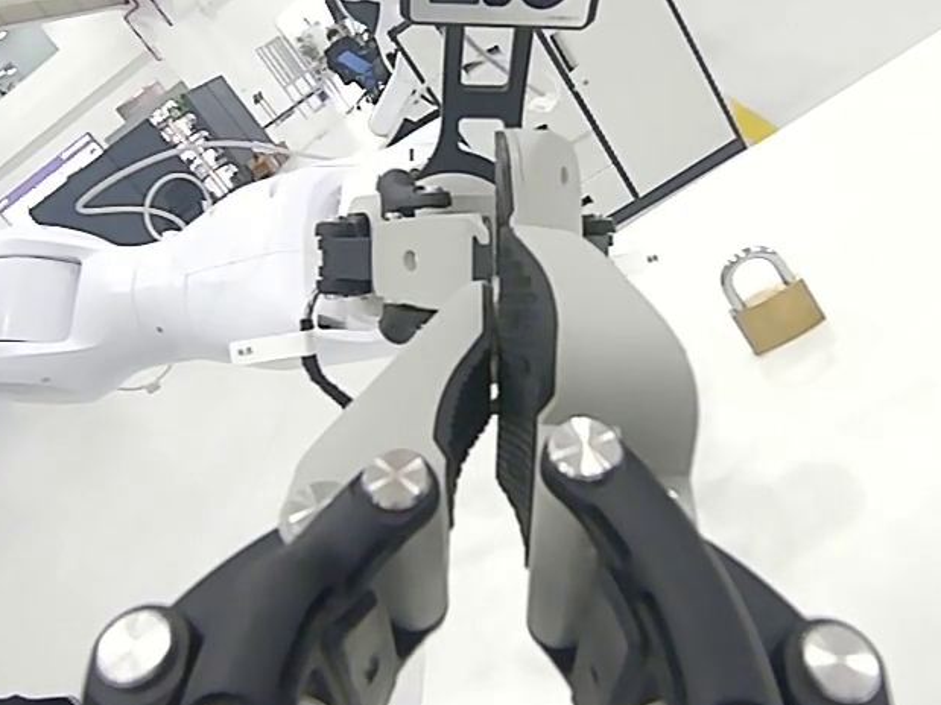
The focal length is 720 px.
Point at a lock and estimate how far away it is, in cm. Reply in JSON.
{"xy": [774, 300], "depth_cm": 41.1}
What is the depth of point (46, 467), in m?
4.29
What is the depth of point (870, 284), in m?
0.42
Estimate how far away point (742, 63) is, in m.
2.94
